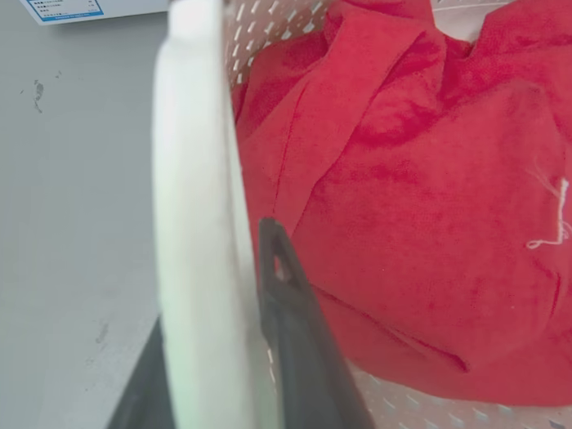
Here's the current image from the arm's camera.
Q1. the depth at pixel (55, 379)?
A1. The estimated depth of pixel (55, 379) from the camera is 39.4 cm.

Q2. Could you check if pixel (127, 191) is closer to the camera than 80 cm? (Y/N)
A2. Y

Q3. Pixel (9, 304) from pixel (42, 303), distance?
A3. The estimated distance from pixel (42, 303) to pixel (9, 304) is 3.7 cm.

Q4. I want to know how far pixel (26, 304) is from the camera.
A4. The depth of pixel (26, 304) is 40.2 cm.

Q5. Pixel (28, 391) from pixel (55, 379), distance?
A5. Going straight from pixel (28, 391) to pixel (55, 379) covers 3.0 cm.

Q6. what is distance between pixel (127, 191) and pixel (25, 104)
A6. Going straight from pixel (127, 191) to pixel (25, 104) covers 16.3 cm.

